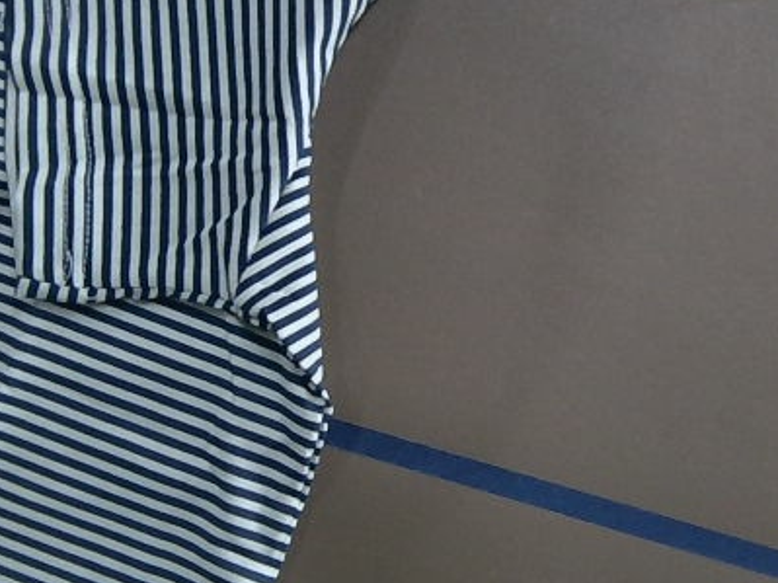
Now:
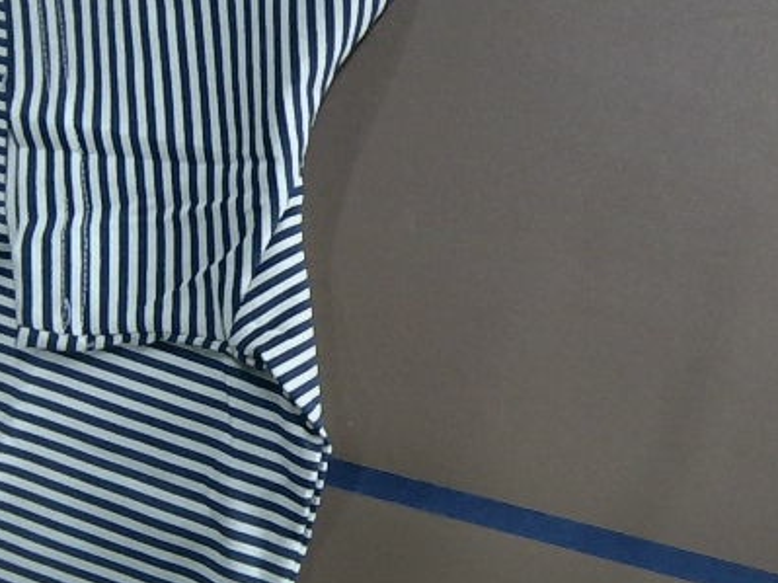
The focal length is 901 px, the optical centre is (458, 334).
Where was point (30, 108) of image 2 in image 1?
[31, 50]
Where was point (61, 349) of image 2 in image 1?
[61, 301]
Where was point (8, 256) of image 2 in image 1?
[7, 203]
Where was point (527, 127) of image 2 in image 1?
[536, 99]
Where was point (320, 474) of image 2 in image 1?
[321, 434]
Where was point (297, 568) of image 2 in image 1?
[294, 523]
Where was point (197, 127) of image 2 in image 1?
[205, 81]
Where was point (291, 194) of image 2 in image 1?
[301, 155]
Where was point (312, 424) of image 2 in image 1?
[315, 385]
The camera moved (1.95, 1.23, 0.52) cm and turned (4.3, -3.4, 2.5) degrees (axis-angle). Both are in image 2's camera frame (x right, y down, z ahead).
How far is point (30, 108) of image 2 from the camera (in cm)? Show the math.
Match in image 1: (31, 50)
Lens distortion: small
Without the rotation = (31, 50) rotated by (-4.3, 3.4, -2.5) degrees = (92, 146)
Disparity in x = 92 - 30 = 62 px
Pixels from centre = 92 - 458 = -366 px
Depth = (focal length · move right - pixels from centre · move ahead) / disparity = (901 · 1.95 - (-366) · 0.52) / 62 = (1756.95 - (-190.32)) / 62 = 1947.27 / 62 = 31.4 cm
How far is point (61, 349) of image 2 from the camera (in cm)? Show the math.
Match in image 1: (61, 301)
Lens distortion: small
Without the rotation = (61, 301) rotated by (-4.3, 3.4, -2.5) degrees = (123, 384)
Disparity in x = 123 - 61 = 62 px
Pixels from centre = 123 - 458 = -335 px
Depth = (focal length · move right - pixels from centre · move ahead) / disparity = (901 · 1.95 - (-335) · 0.52) / 62 = (1756.95 - (-174.2)) / 62 = 1931.15 / 62 = 31.1 cm
